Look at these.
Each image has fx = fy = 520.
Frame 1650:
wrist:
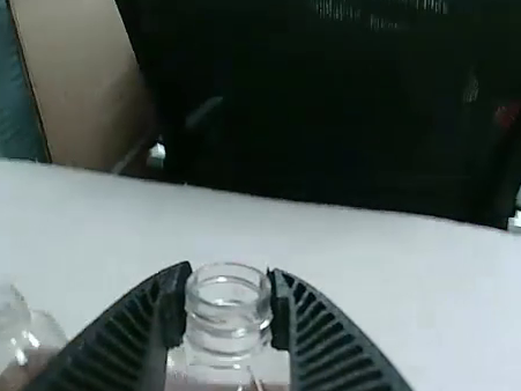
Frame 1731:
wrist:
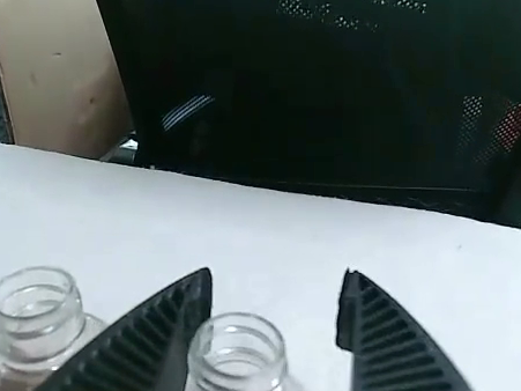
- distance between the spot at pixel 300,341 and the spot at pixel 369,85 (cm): 33.1
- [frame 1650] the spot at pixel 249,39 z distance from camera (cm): 56.3
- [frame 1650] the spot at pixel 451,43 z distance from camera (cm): 50.8
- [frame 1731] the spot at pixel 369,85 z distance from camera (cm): 52.9
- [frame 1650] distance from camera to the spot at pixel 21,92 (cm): 115.3
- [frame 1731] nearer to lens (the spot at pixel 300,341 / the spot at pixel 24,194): spot at pixel 300,341
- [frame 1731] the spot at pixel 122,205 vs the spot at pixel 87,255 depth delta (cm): 5.7
